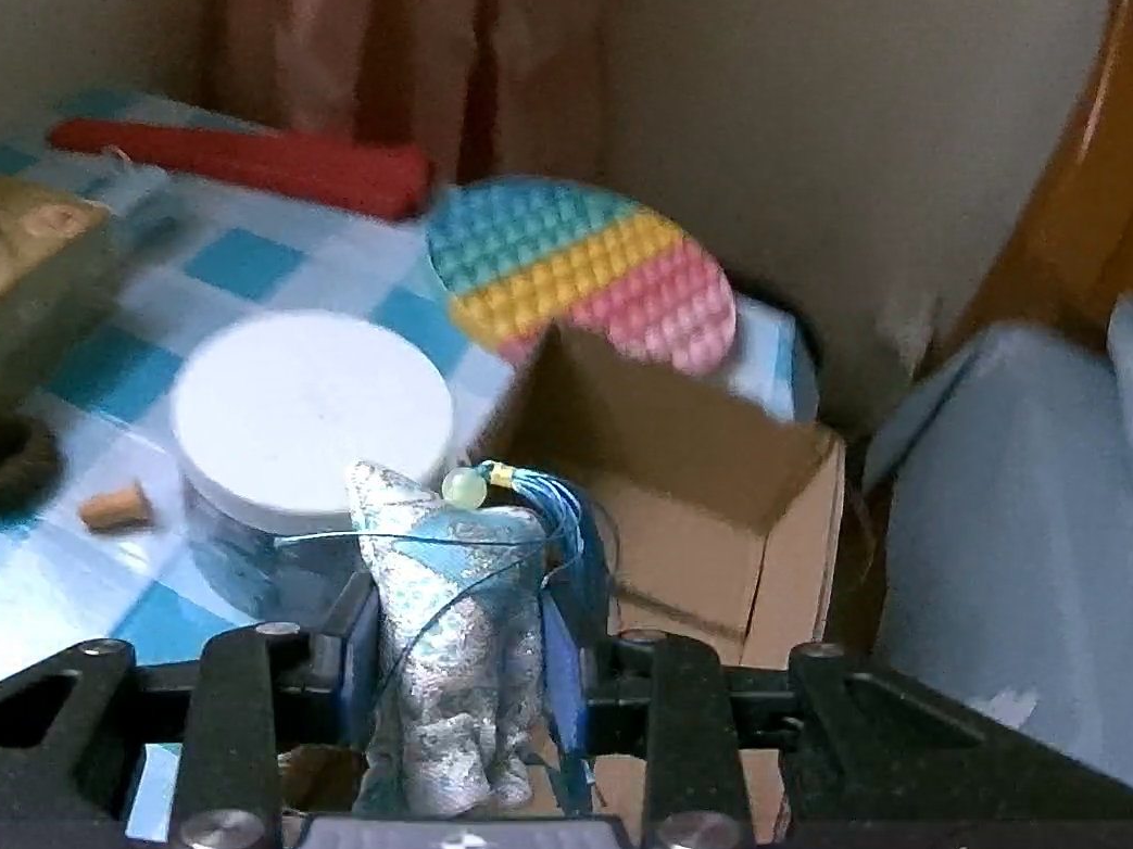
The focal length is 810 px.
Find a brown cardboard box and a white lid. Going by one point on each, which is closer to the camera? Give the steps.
Brown cardboard box: at (722, 501), depth ≈ 34.1 cm
White lid: at (282, 403), depth ≈ 26.4 cm
Depths: 26.4 < 34.1
Answer: white lid
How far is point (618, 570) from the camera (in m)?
0.317
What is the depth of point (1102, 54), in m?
0.670
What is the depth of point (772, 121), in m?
1.012
